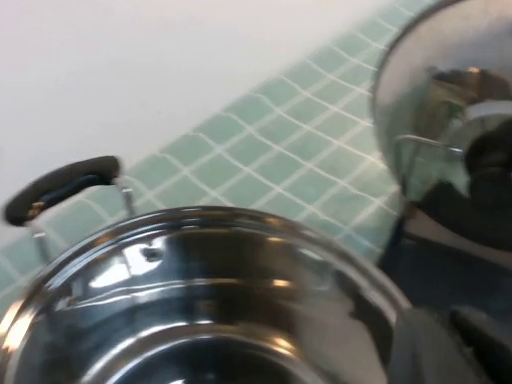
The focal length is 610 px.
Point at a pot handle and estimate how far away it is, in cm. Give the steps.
Position in the image: (62, 183)
Edges: (3, 213), (119, 162)
Apparent size = √((119 - 3)² + (213 - 162)²) = 127 px
Real size ≈ 7.9 cm
Depth = focal length · real size / apparent size = 610 · 7.9 / 127 = 37.9 cm
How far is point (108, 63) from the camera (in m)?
0.50
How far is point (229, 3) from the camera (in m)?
0.56
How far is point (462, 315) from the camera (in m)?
0.11
